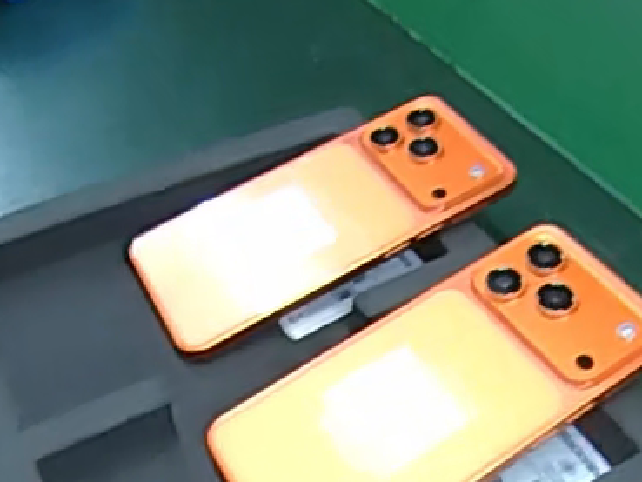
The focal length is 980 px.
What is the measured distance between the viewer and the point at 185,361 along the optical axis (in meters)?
0.40

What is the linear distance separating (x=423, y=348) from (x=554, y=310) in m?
0.05

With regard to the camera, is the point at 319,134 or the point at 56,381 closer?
the point at 56,381

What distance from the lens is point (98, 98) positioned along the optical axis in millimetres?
605

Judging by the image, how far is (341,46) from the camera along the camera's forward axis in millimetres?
632

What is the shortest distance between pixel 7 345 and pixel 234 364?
0.09 metres

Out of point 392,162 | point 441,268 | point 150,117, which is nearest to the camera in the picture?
point 441,268

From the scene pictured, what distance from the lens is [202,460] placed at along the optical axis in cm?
36.3

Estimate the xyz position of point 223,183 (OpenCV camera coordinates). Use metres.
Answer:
(-0.045, -0.027, 0.460)

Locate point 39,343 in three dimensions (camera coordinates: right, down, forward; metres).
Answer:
(-0.112, 0.040, 0.402)

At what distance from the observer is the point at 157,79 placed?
624 millimetres

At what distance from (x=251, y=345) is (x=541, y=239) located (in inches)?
4.96

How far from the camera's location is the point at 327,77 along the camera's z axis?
0.61m

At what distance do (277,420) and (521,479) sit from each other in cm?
9.0

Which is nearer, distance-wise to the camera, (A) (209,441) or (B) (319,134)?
(A) (209,441)

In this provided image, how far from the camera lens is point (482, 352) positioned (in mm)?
373

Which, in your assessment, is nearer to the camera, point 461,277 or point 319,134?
point 461,277

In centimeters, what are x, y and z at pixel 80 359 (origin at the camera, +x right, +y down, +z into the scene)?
(-9.3, 4.5, 39.2)

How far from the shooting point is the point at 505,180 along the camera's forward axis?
16.88 inches

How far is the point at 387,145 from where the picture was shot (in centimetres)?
45.8

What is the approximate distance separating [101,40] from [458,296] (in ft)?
1.20

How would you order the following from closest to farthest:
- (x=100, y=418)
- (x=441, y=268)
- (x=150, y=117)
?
(x=100, y=418) < (x=441, y=268) < (x=150, y=117)
